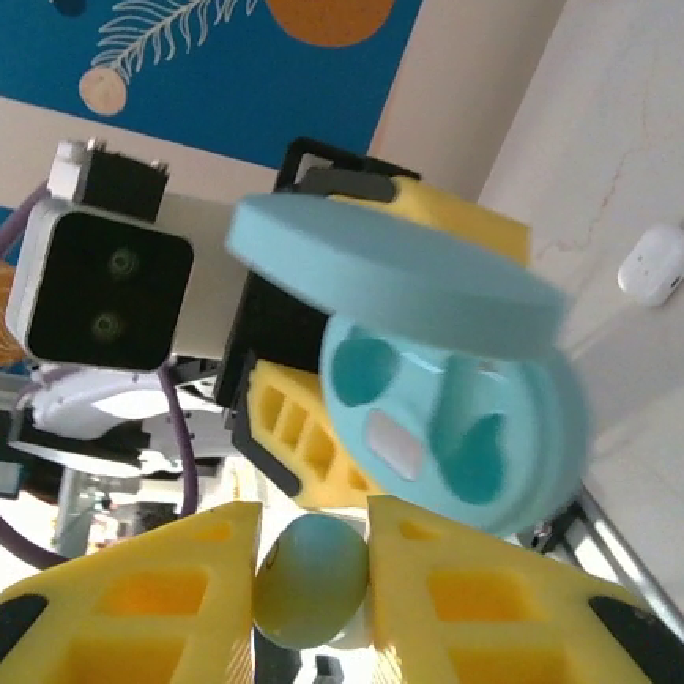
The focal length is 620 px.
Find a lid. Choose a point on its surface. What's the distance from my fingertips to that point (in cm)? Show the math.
Where the fingertips would meet: pixel (314, 528), depth ≈ 9.4 cm
Lid: pixel (401, 278), depth ≈ 7.5 cm
Forward = object depth - fingertip depth = 7.5 - 9.4 = -1.9 cm
Right of the fingertips ≈ 1.0 cm
Down from the fingertips ≈ -3.7 cm
Total distance = √(forward² + right² + down²) = √((-1.9)² + 1.0² + (-3.7)²) = 4.3 cm
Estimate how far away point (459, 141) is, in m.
0.751
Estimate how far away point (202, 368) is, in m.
0.301
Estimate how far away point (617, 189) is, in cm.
51.6
